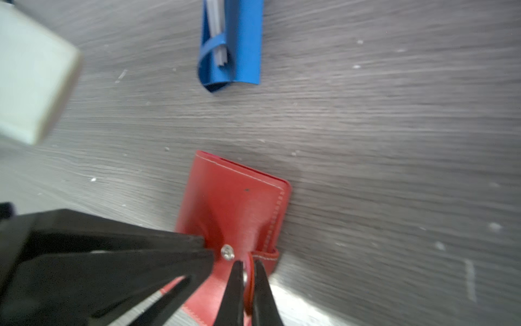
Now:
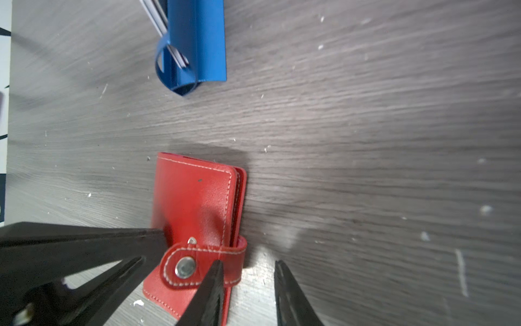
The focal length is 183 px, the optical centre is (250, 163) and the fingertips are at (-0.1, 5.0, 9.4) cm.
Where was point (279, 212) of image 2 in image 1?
[303, 214]
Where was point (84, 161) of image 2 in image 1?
[90, 144]
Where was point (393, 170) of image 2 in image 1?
[415, 185]
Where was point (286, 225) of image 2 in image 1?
[309, 226]
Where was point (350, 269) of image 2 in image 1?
[369, 271]
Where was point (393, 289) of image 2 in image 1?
[408, 291]
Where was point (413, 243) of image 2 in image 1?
[428, 251]
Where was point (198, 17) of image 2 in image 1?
[238, 20]
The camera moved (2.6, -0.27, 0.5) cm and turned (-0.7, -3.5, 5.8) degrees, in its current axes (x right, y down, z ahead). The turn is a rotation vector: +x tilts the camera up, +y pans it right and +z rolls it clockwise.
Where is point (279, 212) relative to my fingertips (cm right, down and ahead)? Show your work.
In image 1: (303, 214)
Lens distortion: small
Corrected for the turn = (303, 214) rotated by (0.7, 3.5, -5.8) degrees = (320, 206)
Disparity in x = 320 - 279 = 41 px
Pixels from centre = 320 - 250 = 70 px
Depth = (focal length · move right - pixels from centre · move ahead) / disparity = (183 · 2.6 - 70 · 0.5) / 41 = (475.8 - 35) / 41 = 440.8 / 41 = 10.8 cm
Right of the camera ≈ 1.7 cm
Down from the camera ≈ 2.7 cm
Offset = (right, down, depth) - fingertips = (1.7, 2.7, 10.8) - (-0.1, 5.0, 9.4) = (1.8, -2.3, 1.4) cm
Would the fingertips close on that exact spot? no
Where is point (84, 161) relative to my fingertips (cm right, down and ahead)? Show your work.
In image 1: (90, 144)
Lens distortion: small
Corrected for the turn = (90, 144) rotated by (0.7, 3.5, -5.8) degrees = (107, 158)
Disparity in x = 107 - 84 = 23 px
Pixels from centre = 107 - 250 = -143 px
Depth = (focal length · move right - pixels from centre · move ahead) / disparity = (183 · 2.6 - (-143) · 0.5) / 23 = (475.8 - (-71.5)) / 23 = 547.3 / 23 = 23.8 cm
Right of the camera ≈ -21.7 cm
Down from the camera ≈ -0.4 cm
Offset = (right, down, depth) - fingertips = (-21.7, -0.4, 23.8) - (-0.1, 5.0, 9.4) = (-21.6, -5.4, 14.4) cm
Would the fingertips close on that exact spot? no
